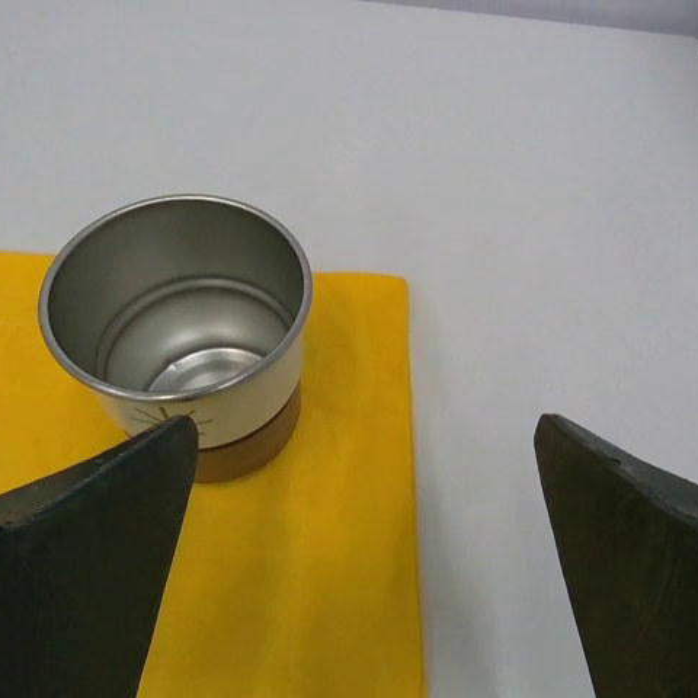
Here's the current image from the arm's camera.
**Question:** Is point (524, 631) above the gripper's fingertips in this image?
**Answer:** no

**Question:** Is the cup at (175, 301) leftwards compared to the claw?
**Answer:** yes

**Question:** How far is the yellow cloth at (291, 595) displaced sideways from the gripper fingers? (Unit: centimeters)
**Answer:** 2.7 left

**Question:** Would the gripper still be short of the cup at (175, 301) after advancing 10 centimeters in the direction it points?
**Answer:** no

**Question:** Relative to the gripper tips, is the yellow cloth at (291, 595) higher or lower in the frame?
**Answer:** lower

